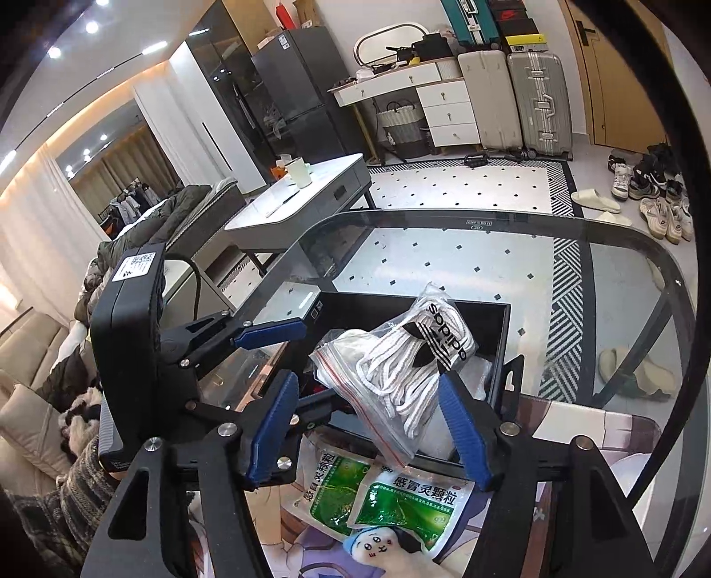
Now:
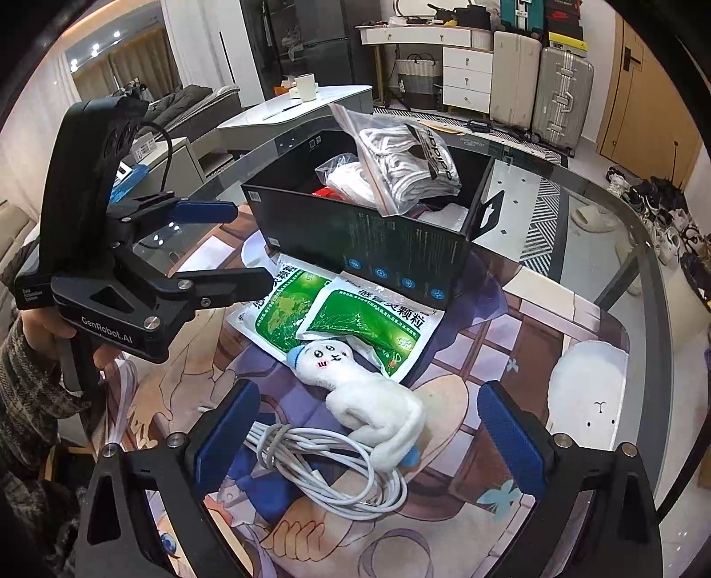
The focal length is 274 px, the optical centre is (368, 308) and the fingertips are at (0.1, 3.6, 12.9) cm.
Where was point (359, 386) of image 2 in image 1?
[403, 572]
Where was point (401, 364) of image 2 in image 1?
[437, 539]
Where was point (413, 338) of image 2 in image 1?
[448, 514]
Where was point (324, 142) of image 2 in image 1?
[325, 306]
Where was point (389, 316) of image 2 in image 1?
[424, 501]
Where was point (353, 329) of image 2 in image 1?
[393, 522]
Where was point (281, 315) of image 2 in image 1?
[331, 507]
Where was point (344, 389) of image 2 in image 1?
[392, 574]
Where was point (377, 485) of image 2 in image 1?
out of view
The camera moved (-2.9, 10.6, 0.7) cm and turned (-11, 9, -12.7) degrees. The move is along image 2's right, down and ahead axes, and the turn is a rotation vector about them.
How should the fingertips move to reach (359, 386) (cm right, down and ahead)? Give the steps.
Same point in image 1: (403, 572)
Lens distortion: too large to triangulate
Estimated depth ≈ 13.3 cm
Right of the camera = (x - centre x) · depth / focal length = (359 - 368) · 13.3 / 274 = -0.4 cm
Down from the camera = (y - centre y) · depth / focal length = (386 - 308) · 13.3 / 274 = 3.8 cm
Offset = (right, down, depth) - fingertips = (-0.4, 3.8, 13.3) - (0.1, 3.6, 12.9) = (-0.5, 0.2, 0.4) cm
Between the fingers? yes
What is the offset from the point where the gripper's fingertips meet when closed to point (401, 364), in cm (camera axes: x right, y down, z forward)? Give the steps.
Same point in image 1: (437, 539)
Lens distortion: too large to triangulate
Estimated depth ≈ 16.5 cm
Right of the camera = (x - centre x) · depth / focal length = (401 - 368) · 16.5 / 274 = 2.0 cm
Down from the camera = (y - centre y) · depth / focal length = (364 - 308) · 16.5 / 274 = 3.4 cm
Offset = (right, down, depth) - fingertips = (2.0, 3.4, 16.5) - (0.1, 3.6, 12.9) = (1.9, -0.2, 3.6) cm
Between the fingers? no
